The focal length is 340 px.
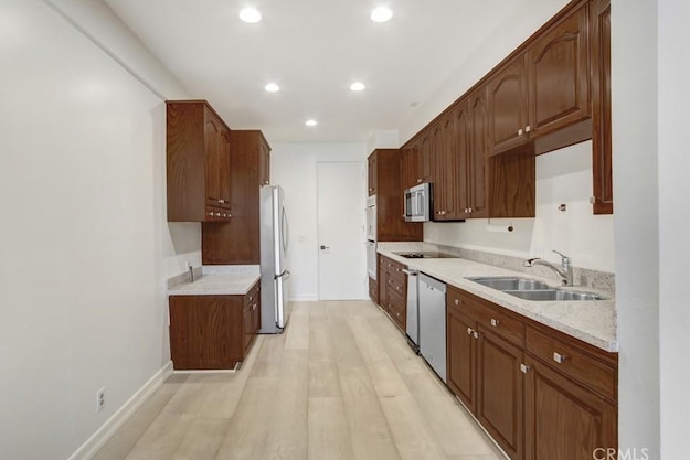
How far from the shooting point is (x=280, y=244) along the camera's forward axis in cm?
419

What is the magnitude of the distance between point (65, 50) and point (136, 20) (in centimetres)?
74

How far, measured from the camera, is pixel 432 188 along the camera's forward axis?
3831 mm

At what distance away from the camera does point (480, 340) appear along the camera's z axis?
208 cm

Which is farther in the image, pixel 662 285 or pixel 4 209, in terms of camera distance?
pixel 4 209

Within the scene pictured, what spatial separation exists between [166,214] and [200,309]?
92 cm

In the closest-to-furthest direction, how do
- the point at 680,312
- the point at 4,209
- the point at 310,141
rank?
the point at 680,312 → the point at 4,209 → the point at 310,141

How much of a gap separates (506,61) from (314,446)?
9.17 feet

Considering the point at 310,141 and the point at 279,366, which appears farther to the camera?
the point at 310,141

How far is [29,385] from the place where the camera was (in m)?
1.56

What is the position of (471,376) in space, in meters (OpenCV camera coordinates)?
(0.83, 0.96, 2.21)

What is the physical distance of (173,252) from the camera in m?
3.27

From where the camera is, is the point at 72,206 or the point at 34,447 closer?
the point at 34,447

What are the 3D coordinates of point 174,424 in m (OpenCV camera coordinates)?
(-1.15, 1.32, 2.30)

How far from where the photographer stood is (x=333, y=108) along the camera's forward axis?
430cm

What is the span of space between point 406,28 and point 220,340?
3.05 m

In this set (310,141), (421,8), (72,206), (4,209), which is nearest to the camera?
(4,209)

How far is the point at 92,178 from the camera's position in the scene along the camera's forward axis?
2050mm

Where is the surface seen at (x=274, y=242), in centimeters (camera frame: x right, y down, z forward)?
(-86, 15, 413)

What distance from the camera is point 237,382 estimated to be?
2922 millimetres

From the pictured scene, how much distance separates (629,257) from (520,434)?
108cm

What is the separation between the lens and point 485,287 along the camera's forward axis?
2098mm

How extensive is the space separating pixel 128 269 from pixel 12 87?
1324mm
